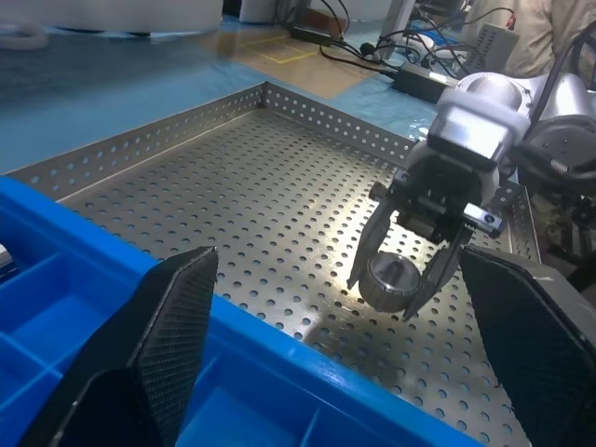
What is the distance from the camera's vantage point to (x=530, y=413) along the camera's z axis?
0.233 feet

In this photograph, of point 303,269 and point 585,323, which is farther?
point 303,269

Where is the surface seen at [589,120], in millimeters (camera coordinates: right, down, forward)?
(197, -72, 241)

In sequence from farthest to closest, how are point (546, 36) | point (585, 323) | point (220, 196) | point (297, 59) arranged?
point (546, 36) > point (297, 59) > point (220, 196) > point (585, 323)

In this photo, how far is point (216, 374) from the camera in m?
0.196

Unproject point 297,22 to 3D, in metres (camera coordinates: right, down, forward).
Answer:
(-0.001, -0.647, 1.142)

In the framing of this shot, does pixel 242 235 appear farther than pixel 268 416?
Yes

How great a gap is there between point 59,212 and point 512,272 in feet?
0.772

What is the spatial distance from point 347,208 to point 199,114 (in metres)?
0.212

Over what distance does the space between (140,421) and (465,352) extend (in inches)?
10.59

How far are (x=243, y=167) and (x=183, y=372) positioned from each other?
35.9 centimetres

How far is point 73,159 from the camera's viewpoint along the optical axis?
30.6 cm

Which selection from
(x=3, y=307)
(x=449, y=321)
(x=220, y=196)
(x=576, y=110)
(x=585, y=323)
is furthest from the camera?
(x=220, y=196)

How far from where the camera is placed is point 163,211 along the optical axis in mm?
324

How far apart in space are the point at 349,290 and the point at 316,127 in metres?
0.334

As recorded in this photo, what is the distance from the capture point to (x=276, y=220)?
35.6 centimetres

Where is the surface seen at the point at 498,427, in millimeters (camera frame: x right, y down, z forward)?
(129, 129, 230)

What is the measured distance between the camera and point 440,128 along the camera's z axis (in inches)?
8.67

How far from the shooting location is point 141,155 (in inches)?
14.72

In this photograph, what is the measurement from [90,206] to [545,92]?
365 millimetres

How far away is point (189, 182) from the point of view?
1.206 ft

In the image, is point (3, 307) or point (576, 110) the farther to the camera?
point (576, 110)

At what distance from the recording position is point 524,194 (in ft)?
1.581
